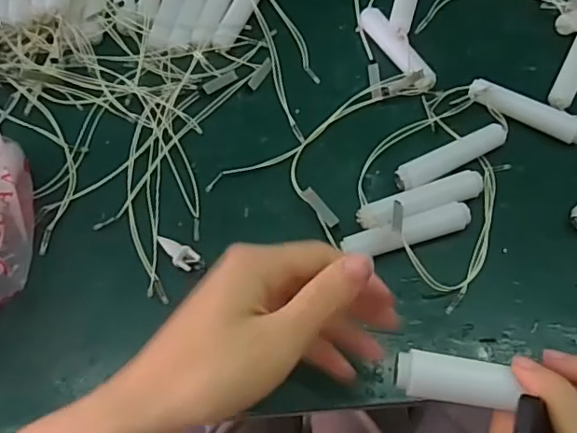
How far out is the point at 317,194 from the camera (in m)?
0.388

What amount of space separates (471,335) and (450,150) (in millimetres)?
133

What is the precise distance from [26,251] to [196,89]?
0.172 meters

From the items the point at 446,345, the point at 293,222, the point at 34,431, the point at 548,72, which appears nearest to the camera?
the point at 34,431

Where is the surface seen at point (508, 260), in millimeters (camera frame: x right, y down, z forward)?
(150, 30, 369)

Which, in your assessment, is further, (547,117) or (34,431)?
(547,117)

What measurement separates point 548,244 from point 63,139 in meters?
0.366

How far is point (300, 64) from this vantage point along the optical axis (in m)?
0.456

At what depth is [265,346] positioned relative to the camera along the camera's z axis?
0.760ft

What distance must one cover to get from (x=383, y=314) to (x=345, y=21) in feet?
0.987

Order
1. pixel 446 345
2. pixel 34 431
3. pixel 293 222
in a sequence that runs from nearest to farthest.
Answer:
1. pixel 34 431
2. pixel 446 345
3. pixel 293 222

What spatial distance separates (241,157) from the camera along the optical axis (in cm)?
41.5

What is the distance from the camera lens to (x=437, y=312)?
0.355 metres

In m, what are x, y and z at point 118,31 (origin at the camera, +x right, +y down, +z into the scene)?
(-0.142, -0.155, 0.462)

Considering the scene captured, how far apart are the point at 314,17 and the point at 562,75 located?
0.214 metres

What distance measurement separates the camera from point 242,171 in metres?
0.408

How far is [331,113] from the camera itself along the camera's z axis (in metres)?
0.432

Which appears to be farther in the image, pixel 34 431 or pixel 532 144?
pixel 532 144

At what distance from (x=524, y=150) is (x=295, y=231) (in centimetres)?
18.5

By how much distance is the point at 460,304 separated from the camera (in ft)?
1.171

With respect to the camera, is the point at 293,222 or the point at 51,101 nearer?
the point at 293,222

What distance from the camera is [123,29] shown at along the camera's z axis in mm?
463

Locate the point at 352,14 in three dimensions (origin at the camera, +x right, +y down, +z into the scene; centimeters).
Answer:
(5.8, -18.1, 48.1)
